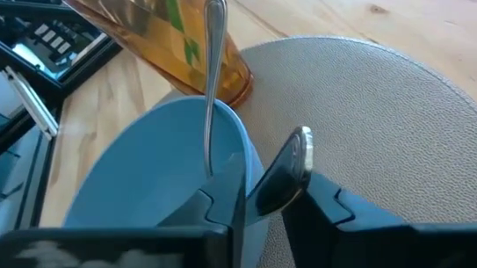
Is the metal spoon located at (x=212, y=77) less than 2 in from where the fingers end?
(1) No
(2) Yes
1
